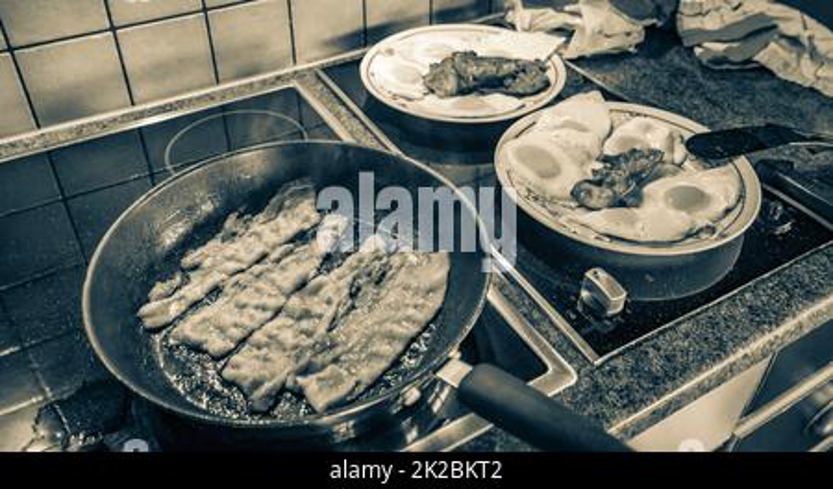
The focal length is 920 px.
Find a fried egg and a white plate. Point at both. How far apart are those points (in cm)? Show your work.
Fried egg: at (671, 208), depth ≈ 85.7 cm
White plate: at (624, 245), depth ≈ 80.8 cm
Offset in the image plane ≈ 6.4 cm
Depth offset = 85.7 - 80.8 = 4.9 cm
Distance = √(offset in the image plane² + depth offset²) = √(6.4² + 4.9²) = 8.1 cm
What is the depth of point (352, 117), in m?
1.026
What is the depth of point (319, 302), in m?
0.800
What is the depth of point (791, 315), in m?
0.801
